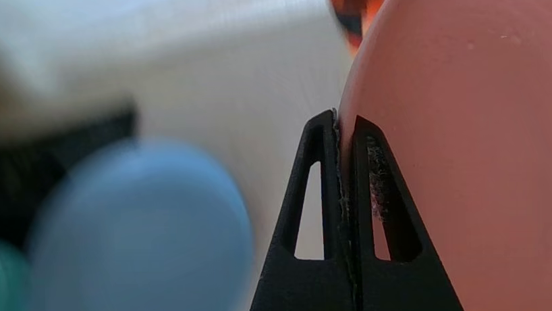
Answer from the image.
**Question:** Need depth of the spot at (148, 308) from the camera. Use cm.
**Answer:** 37.4 cm

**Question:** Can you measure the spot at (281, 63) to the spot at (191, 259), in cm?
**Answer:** 20.4 cm

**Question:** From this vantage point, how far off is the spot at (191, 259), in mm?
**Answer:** 379 mm

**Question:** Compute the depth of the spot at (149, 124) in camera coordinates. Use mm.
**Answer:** 468 mm

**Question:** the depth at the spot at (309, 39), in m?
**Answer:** 0.434 m

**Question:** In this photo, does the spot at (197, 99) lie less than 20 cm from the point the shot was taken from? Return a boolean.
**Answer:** false

